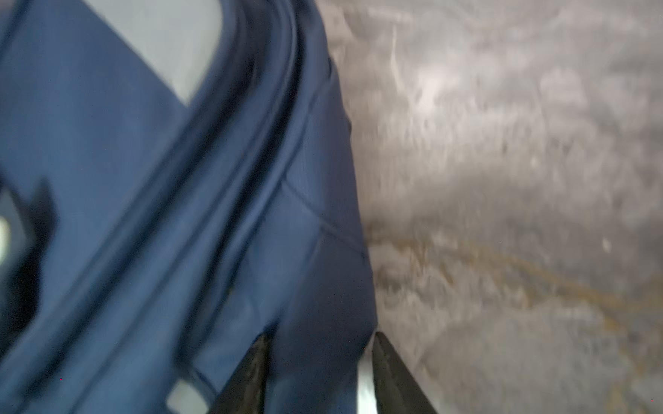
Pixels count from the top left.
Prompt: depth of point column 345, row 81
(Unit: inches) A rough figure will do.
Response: 5

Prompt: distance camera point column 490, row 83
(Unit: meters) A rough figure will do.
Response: 0.11

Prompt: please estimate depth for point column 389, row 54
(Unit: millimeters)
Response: 121

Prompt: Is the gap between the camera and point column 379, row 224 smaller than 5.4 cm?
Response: No

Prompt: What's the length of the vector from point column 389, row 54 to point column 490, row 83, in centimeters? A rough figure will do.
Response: 5

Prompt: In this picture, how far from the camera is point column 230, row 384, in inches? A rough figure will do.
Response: 3

